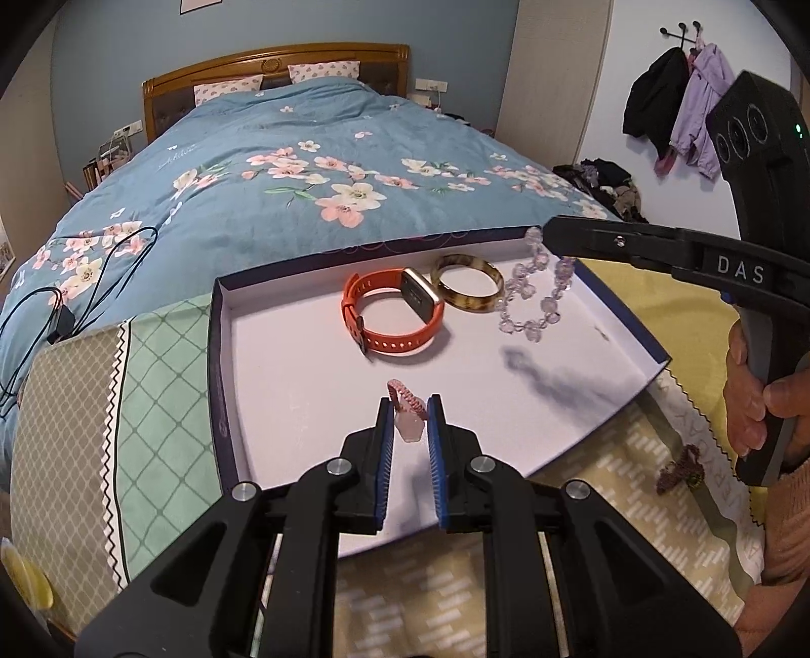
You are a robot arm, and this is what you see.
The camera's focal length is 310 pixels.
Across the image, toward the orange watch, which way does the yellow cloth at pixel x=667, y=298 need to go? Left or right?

left

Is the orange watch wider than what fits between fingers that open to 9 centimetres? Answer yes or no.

no

